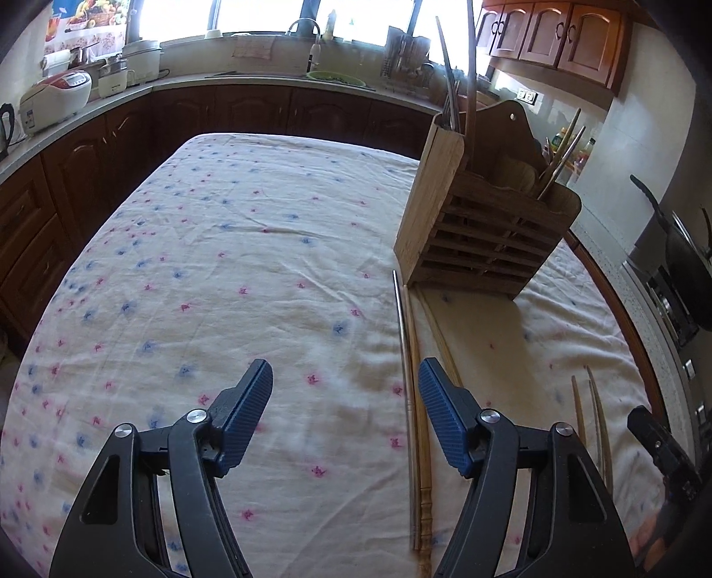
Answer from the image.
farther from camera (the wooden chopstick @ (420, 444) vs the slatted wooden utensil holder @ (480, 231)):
The slatted wooden utensil holder.
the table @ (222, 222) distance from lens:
24.8 cm.
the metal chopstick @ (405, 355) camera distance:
18.9 cm.
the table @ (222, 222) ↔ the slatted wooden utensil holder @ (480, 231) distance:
23.4 cm.
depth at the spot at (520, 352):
21.3 cm.
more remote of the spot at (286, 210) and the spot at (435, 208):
The spot at (286, 210).
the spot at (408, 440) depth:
14.8 cm.
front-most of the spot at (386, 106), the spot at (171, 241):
The spot at (171, 241).
